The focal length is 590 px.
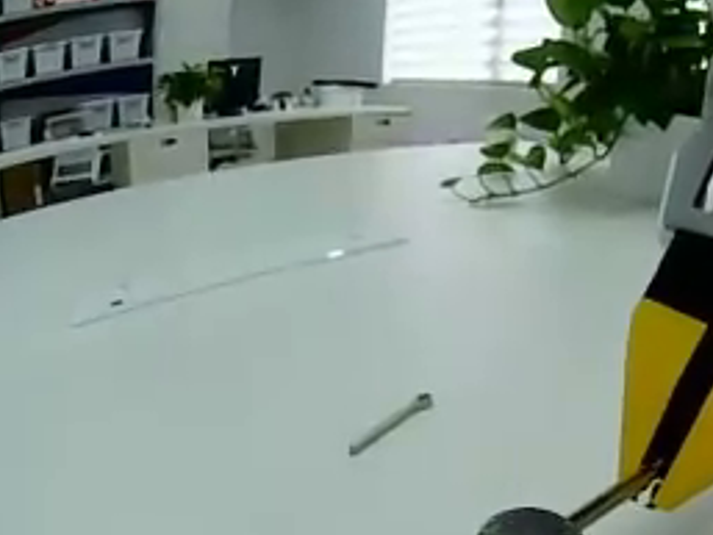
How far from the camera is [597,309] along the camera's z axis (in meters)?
0.362

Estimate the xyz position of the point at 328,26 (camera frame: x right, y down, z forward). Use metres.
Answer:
(-0.344, -2.150, 4.949)

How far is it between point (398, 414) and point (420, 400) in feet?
0.050

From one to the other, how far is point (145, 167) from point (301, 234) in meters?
2.470

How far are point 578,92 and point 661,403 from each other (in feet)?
2.237

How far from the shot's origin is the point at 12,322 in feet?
1.289

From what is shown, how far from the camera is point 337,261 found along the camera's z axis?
47.1 centimetres

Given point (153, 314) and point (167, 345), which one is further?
point (153, 314)

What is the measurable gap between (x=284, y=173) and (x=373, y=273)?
0.560 meters

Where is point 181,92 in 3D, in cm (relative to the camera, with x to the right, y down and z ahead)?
(-104.8, -102.2, 321.4)

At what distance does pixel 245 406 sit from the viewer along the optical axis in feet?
0.873

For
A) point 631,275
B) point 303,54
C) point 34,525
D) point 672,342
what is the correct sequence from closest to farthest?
point 672,342 < point 34,525 < point 631,275 < point 303,54

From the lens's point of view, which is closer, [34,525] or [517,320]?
[34,525]

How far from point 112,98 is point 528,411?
5.196 meters

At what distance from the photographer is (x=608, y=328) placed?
0.331 metres

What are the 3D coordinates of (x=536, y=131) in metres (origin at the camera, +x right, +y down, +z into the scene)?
(0.230, -0.186, 0.741)

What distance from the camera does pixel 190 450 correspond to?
233 mm

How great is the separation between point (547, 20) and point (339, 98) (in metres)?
1.428

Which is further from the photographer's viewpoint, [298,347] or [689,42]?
[689,42]

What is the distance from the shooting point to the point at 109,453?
23.4cm

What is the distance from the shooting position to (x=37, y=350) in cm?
34.3

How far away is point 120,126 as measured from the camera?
4776 millimetres

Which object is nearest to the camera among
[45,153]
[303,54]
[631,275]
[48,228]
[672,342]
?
[672,342]
